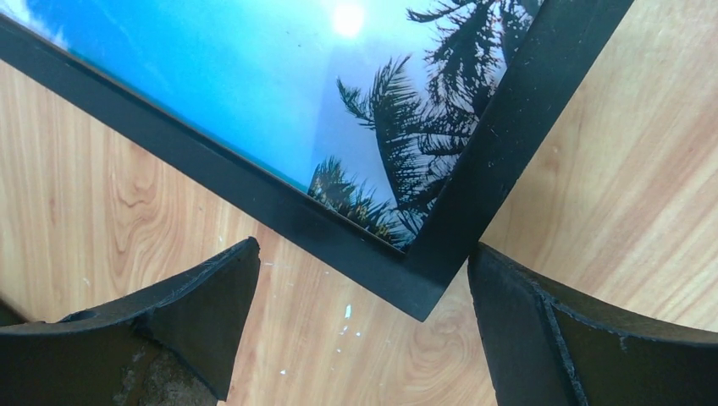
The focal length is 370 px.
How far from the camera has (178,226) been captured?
21.7cm

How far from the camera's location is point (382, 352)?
0.613 ft

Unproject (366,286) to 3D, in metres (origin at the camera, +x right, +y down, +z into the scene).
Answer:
(0.000, 0.035, 0.158)

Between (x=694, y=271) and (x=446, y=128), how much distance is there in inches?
3.87

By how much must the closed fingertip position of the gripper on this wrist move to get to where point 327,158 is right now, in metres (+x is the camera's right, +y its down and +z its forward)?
(-0.015, -0.038, 0.008)

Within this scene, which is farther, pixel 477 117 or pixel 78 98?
pixel 78 98

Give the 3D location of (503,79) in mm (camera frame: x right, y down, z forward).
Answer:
(43, -40, 114)

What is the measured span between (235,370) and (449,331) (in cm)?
15.0

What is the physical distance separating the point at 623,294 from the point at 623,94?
0.239ft

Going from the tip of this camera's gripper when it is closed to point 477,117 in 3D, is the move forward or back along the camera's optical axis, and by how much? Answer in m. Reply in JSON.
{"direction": "back", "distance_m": 0.020}

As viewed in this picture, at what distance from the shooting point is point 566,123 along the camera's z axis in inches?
4.96

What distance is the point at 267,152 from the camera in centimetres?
16.9

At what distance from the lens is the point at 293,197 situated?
0.162 metres

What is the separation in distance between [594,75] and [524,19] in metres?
0.030

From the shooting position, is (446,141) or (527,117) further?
(446,141)

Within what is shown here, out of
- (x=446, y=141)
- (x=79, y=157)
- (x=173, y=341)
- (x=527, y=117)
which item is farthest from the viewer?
(x=79, y=157)

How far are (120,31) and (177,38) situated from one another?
1.40 inches

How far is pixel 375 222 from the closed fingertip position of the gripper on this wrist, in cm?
1.3

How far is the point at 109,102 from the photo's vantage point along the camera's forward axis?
0.183 meters

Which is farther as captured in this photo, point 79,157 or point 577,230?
point 79,157

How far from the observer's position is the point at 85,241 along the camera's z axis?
0.850 feet

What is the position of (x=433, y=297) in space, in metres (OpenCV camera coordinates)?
(0.027, 0.037, 0.147)

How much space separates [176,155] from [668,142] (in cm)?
19.9

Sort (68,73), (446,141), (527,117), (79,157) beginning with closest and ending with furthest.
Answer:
(527,117)
(446,141)
(68,73)
(79,157)

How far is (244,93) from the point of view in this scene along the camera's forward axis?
16.5 centimetres

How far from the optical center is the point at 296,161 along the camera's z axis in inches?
6.46

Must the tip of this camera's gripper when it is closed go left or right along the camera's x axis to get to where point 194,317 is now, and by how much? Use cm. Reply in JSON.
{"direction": "left", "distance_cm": 4.2}
